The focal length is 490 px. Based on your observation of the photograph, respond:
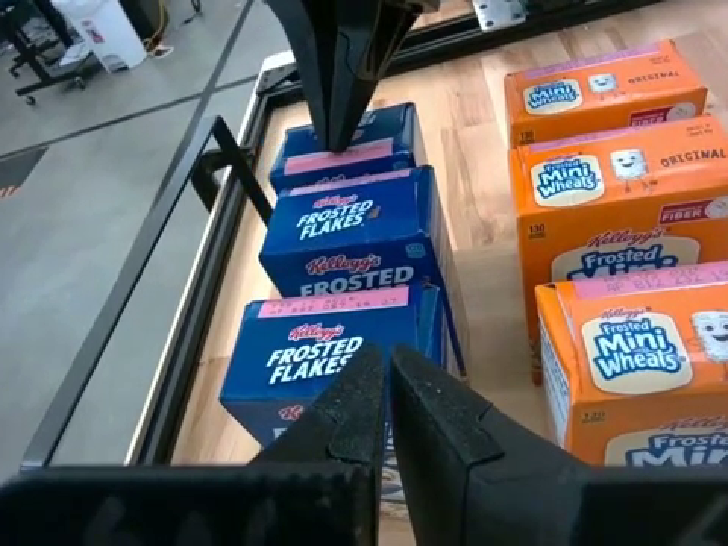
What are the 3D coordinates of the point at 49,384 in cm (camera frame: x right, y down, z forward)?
(-114.1, 40.4, 171.1)

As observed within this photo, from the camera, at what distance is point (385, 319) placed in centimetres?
15.8

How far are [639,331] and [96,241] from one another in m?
2.52

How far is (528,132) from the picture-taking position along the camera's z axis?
0.699ft

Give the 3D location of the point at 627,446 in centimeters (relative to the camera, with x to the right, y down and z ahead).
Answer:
(7.6, 5.0, 14.5)

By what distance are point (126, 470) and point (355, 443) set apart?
0.109 feet

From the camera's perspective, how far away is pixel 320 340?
0.16 meters

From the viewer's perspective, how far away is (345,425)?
0.221ft

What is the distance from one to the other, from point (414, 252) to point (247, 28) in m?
3.92

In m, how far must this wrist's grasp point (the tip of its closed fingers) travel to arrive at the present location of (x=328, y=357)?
0.05

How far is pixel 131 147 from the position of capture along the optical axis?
2805mm

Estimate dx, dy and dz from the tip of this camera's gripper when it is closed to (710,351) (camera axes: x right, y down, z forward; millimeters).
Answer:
(80, -1, 13)

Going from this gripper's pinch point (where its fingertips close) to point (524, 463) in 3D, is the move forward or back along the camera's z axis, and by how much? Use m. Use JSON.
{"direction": "back", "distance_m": 0.051}

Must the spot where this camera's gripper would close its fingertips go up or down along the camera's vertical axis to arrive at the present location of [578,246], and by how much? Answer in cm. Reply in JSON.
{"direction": "up", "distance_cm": 3.0}

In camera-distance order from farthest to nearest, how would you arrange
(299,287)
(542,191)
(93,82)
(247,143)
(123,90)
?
(93,82) > (123,90) > (247,143) > (299,287) > (542,191)

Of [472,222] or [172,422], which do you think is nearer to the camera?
[172,422]

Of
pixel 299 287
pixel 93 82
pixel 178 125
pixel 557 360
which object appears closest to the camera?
pixel 557 360

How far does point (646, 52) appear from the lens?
0.703 feet

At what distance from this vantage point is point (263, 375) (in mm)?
157

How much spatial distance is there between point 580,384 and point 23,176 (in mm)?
3677

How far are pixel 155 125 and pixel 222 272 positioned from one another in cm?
283.9

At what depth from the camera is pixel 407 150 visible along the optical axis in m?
0.22

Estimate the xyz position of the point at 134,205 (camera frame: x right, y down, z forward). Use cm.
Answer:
(-114.0, -33.4, 237.7)

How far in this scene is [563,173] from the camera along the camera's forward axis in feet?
0.59

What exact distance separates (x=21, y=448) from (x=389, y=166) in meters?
1.86

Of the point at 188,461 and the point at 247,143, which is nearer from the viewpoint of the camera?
the point at 188,461
